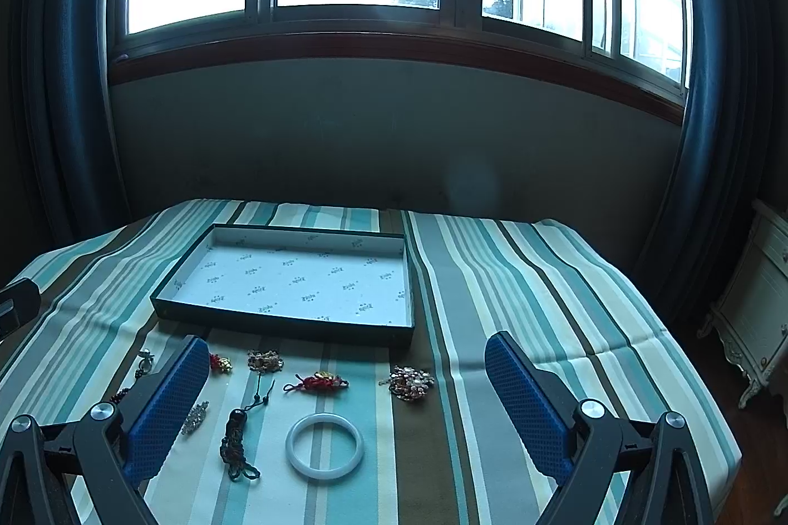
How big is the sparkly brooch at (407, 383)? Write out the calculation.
Actual size ≈ 3.8 cm
Endpoints: (395, 398), (420, 369)
Apparent size = √((420 - 395)² + (398 - 369)²) = 38 px
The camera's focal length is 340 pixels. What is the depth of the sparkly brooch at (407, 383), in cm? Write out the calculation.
Distance = focal length × actual size / apparent size = 340 × 3.8 / 38 = 34.0 cm
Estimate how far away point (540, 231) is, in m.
0.664
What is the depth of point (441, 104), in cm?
81.4
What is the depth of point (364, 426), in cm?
28.5
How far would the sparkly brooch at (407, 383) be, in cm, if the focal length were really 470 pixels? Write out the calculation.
Distance = focal length × actual size / apparent size = 470 × 3.8 / 38 = 47.0 cm
